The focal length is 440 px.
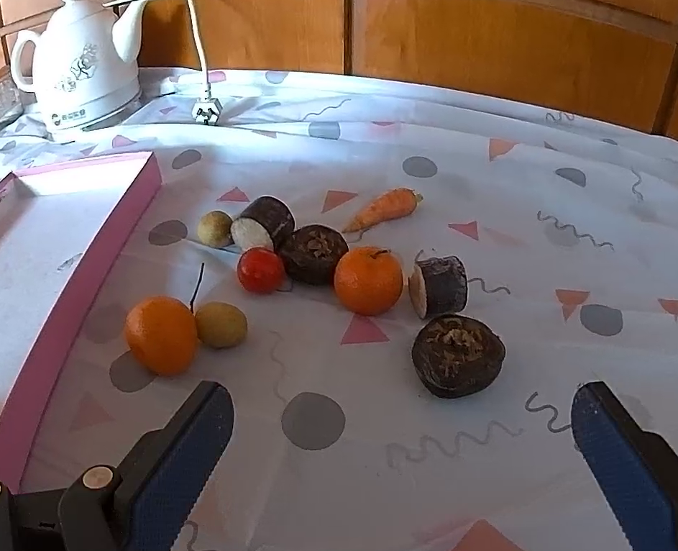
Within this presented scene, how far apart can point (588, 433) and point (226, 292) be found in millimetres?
222

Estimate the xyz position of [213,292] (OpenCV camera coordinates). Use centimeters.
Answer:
(-7.9, 1.1, 26.8)

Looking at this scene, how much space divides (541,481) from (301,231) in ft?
0.657

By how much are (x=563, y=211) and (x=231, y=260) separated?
0.265 metres

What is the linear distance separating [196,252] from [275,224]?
64 millimetres

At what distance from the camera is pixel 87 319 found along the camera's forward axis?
247 mm

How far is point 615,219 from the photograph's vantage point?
31.3cm

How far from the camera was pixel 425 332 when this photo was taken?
0.728ft

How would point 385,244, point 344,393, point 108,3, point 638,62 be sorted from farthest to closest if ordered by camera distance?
1. point 108,3
2. point 638,62
3. point 385,244
4. point 344,393

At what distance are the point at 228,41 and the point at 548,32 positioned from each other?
15.66 inches

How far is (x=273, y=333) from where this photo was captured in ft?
0.804

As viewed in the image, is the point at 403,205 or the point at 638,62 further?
the point at 638,62

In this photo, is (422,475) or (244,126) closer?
(422,475)

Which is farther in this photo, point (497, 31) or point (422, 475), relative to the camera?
point (497, 31)

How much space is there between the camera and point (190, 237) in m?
0.309

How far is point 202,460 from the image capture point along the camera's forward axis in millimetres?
96

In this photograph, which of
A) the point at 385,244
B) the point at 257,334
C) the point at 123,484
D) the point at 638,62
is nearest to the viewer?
the point at 123,484

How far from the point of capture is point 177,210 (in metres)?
0.334

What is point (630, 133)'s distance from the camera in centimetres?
41.1

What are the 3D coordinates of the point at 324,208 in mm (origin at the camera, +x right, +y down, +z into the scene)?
(-11, -51, 338)

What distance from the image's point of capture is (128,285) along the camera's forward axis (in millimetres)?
271

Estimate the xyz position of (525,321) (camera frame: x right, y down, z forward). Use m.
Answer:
(0.111, 0.029, 0.248)

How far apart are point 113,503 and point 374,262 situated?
19.3 cm
